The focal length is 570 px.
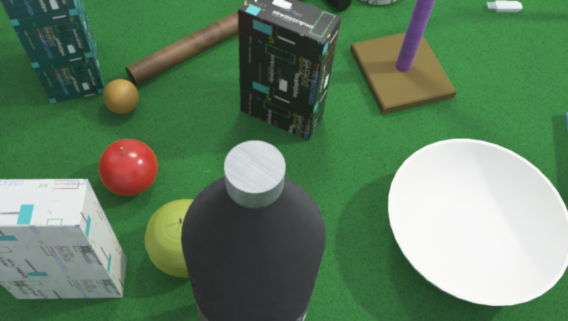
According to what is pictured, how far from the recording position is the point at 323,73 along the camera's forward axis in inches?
22.69

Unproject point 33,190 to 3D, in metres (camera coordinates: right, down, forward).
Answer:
(-0.188, 0.022, 0.425)

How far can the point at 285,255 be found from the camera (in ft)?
1.017

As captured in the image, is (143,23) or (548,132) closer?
(548,132)

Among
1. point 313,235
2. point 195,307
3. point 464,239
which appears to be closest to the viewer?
point 313,235

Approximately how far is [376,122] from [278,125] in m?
0.119

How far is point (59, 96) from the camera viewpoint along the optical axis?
0.664 metres

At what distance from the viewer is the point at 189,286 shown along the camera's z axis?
22.14 inches

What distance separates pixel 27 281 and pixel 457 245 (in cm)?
42.4

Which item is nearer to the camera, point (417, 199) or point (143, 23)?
point (417, 199)

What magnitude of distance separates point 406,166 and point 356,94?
148mm

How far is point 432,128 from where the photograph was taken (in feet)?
2.233

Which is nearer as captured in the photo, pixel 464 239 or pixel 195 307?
pixel 195 307

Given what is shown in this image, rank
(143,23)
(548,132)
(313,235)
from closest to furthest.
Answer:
(313,235)
(548,132)
(143,23)

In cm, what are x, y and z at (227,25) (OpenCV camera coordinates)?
(-7.2, -17.3, 72.0)

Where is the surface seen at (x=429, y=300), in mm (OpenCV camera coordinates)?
(146, 141, 567)

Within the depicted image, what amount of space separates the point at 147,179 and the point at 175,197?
44 millimetres

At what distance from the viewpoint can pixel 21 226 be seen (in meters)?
0.410

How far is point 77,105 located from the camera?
0.671 metres

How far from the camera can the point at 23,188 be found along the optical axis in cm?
42.6

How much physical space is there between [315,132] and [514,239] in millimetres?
248

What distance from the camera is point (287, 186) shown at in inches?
12.12

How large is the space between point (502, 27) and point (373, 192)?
0.331m
